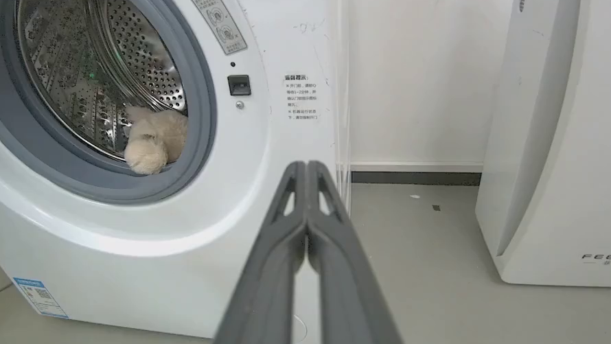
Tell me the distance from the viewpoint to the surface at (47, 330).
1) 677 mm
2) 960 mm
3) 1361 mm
1
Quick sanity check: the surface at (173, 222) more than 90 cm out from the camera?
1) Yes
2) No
2
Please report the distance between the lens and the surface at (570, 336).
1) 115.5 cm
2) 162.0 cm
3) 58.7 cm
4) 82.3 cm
3
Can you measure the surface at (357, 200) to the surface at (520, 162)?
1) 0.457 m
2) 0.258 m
1
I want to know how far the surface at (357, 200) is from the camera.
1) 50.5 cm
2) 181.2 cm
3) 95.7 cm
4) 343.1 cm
3
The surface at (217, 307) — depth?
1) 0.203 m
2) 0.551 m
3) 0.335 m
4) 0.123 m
2
